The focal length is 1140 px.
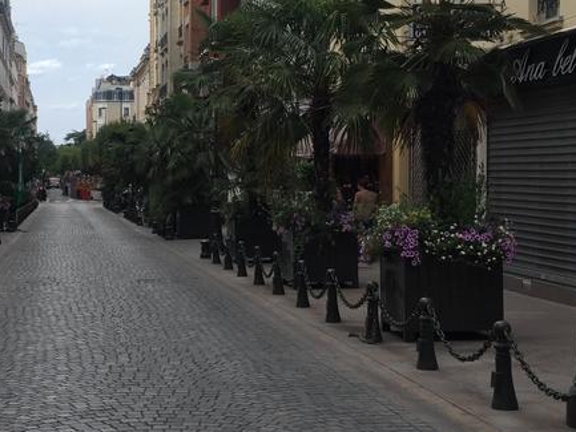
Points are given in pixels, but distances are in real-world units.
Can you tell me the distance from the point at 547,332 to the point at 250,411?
586cm

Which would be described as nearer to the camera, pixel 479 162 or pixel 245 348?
pixel 245 348

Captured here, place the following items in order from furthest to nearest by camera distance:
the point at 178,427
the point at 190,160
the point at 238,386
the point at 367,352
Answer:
the point at 190,160 > the point at 367,352 > the point at 238,386 > the point at 178,427

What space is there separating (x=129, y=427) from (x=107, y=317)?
22.2 feet

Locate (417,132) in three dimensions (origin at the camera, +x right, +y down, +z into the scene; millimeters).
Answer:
(1586, -1047, 14504)

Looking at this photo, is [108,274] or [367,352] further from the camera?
[108,274]

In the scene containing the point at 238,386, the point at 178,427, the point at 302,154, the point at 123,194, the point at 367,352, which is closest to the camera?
the point at 178,427

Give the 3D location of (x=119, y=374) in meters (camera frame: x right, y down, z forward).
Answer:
(-1.52, 1.43, 10.23)

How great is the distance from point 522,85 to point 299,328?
242 inches

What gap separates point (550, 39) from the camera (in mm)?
16713

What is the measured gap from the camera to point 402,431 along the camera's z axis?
27.1ft

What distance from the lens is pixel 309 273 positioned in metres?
18.6

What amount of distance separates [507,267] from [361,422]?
1083 centimetres

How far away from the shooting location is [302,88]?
18083mm

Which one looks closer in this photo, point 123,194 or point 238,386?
point 238,386

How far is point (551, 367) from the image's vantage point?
36.4 feet

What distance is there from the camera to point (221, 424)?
319 inches

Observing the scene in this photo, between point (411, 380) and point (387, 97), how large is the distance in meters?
4.18

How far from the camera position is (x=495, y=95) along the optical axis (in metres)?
13.9

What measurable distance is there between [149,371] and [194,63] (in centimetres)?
4287

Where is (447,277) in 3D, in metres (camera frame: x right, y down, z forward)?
(1.69, 0.65, 12.56)

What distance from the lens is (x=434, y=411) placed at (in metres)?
9.07

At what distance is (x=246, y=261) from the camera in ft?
78.2
